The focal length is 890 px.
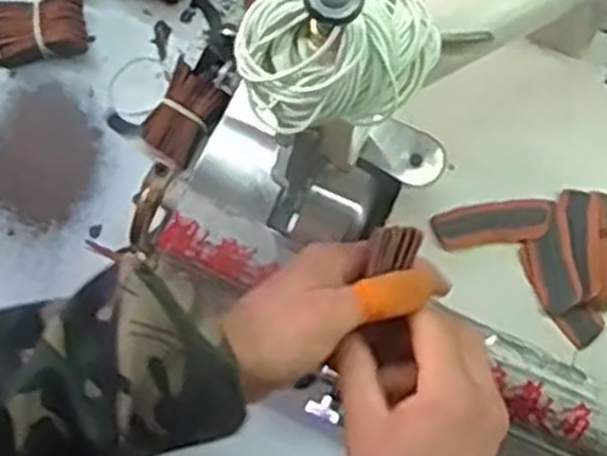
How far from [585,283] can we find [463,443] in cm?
16.1

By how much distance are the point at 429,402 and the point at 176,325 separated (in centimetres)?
12.0

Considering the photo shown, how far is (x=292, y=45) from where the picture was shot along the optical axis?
35.9 cm

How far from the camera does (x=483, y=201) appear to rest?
0.532m

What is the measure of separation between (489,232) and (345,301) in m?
0.138

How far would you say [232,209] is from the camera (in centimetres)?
53.7

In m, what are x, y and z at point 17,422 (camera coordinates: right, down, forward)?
(-0.124, 0.084, 0.401)

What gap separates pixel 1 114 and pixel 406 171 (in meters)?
0.336

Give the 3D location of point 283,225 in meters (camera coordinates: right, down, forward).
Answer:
(-0.011, -0.002, 0.534)

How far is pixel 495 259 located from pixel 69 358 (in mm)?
249

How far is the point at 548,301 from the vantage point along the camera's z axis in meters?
0.518

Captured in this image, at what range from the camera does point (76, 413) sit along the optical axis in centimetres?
41.0

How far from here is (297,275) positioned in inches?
17.62

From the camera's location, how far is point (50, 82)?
2.285ft

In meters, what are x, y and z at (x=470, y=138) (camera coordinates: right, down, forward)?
(0.103, -0.055, 0.543)

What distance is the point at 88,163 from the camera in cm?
68.4

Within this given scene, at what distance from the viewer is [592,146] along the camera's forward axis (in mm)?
541
